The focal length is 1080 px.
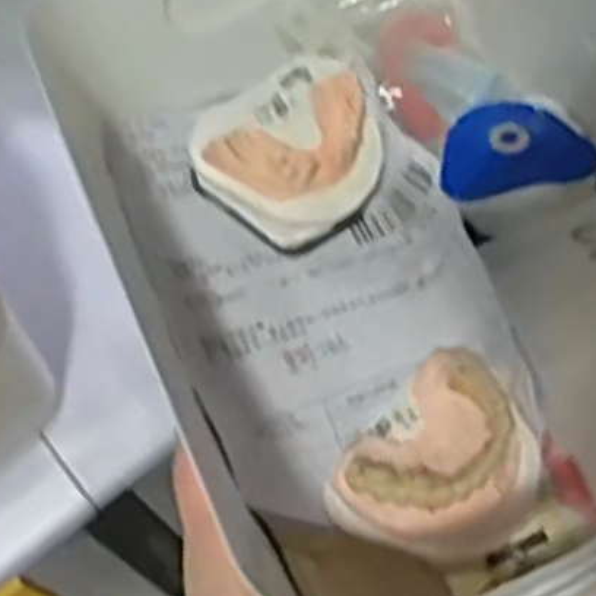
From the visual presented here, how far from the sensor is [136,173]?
19.05 inches

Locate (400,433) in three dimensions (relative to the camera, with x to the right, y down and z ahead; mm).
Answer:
(39, 51, 408)

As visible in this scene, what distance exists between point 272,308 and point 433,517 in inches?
4.65

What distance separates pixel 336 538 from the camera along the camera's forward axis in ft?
1.305

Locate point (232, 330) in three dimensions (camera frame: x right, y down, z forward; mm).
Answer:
(-26, 13, 445)

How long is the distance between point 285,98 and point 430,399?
0.144 metres

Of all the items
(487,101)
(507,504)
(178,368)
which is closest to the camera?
(507,504)

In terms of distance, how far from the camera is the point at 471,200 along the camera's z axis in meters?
0.432

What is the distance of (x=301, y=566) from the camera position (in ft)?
1.269

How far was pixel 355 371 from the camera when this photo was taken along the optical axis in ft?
1.432

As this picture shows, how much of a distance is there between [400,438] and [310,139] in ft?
0.441

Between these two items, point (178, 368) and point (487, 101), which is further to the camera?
point (487, 101)

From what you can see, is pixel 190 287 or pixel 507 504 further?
pixel 190 287

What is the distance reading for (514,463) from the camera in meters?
0.390

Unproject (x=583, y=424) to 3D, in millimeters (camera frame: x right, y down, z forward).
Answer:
(102, 45, 382)

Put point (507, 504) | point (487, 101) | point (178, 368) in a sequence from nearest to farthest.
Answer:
point (507, 504)
point (178, 368)
point (487, 101)

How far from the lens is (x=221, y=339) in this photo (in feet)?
1.451

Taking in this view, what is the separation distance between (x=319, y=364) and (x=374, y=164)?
3.45 inches

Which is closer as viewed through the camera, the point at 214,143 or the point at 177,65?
the point at 214,143

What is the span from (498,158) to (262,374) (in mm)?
132

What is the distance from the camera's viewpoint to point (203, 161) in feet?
1.446

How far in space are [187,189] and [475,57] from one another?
147 millimetres

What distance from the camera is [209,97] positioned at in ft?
1.648
